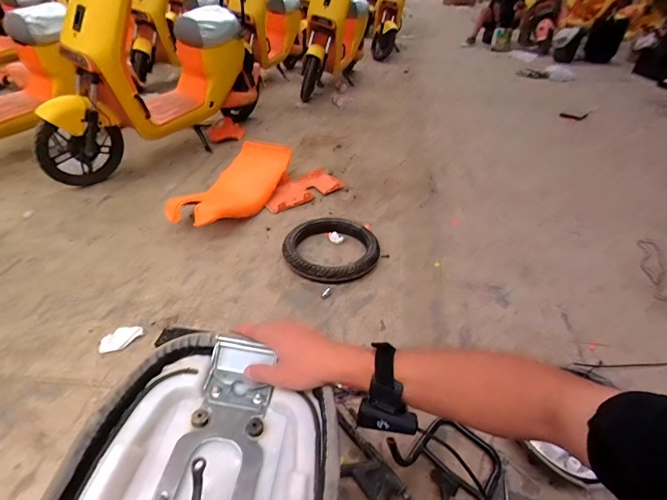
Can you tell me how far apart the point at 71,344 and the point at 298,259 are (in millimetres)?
722

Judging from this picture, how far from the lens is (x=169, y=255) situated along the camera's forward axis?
1.422 metres

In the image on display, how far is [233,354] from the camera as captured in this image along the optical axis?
0.490 metres

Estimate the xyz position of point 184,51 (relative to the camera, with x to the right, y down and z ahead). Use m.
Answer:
(-0.837, -1.114, 2.050)

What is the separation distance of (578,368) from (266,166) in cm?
140.5

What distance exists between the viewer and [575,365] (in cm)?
102.5

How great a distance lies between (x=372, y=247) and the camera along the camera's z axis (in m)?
1.405

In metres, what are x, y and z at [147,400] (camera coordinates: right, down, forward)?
(-0.223, 0.181, 0.438)

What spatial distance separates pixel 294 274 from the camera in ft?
4.388

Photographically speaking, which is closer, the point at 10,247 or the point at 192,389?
the point at 192,389

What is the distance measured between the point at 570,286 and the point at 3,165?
2.734m

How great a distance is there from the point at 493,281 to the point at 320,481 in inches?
44.64

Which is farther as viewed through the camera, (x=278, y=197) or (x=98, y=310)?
(x=278, y=197)

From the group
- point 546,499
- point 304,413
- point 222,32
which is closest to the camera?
point 304,413

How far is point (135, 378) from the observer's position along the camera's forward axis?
43.6 cm

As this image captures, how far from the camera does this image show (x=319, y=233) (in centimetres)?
149.5

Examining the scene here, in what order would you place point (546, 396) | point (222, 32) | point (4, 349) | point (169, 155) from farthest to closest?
point (169, 155)
point (222, 32)
point (4, 349)
point (546, 396)

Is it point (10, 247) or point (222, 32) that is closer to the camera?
point (10, 247)

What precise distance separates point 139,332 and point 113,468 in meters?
0.797

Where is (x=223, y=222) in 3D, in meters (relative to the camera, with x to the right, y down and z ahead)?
(-0.474, -0.117, 1.581)

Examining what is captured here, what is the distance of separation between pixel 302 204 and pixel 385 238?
42.6cm

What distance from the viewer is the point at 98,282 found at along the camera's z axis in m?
1.288

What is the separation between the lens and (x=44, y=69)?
196.4cm
